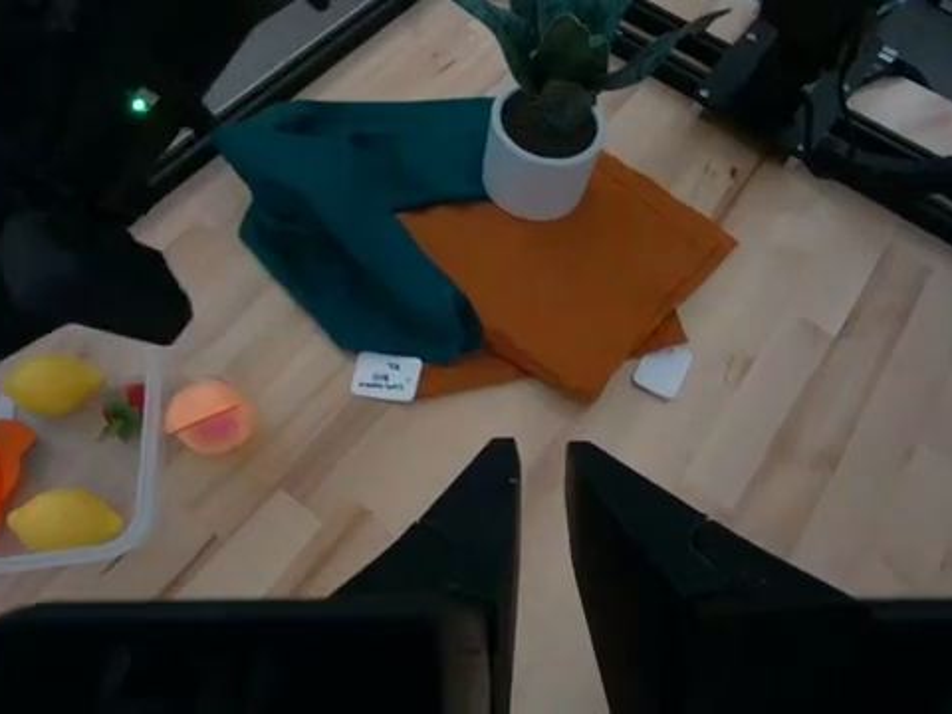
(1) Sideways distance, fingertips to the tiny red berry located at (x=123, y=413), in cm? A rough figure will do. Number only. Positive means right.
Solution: -27
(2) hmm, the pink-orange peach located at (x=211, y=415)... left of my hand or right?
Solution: left
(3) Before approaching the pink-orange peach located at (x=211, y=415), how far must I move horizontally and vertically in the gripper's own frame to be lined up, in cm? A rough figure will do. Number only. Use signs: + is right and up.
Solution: -19, -12
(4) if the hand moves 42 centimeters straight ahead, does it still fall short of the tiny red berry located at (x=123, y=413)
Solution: Nope.
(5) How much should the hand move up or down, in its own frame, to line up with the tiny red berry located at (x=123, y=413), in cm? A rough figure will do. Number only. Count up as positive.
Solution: -14
